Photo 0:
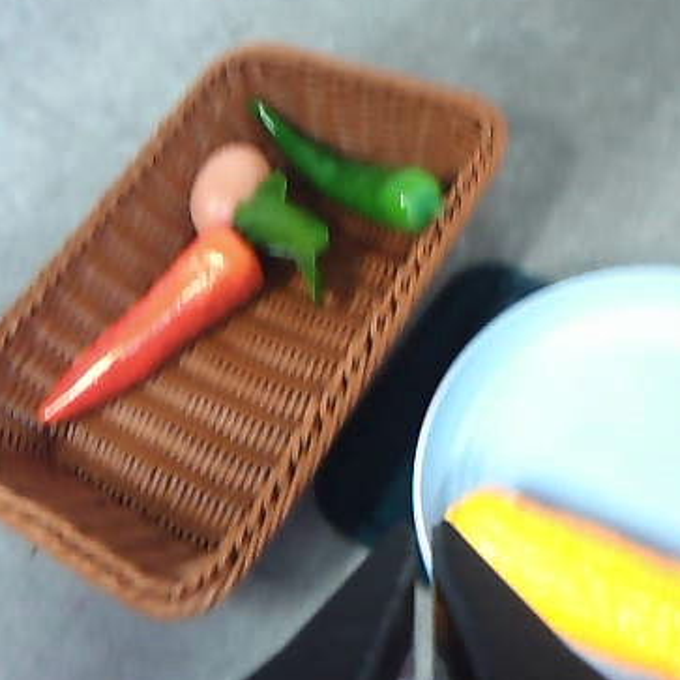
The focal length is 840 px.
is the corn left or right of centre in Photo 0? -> right
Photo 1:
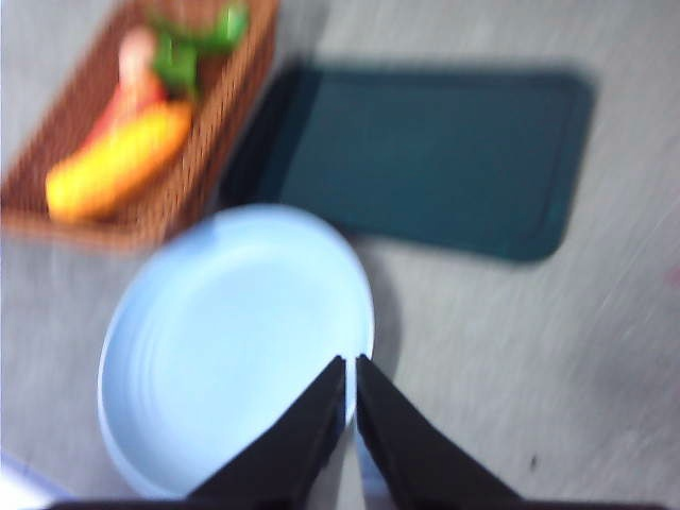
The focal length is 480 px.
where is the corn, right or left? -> left
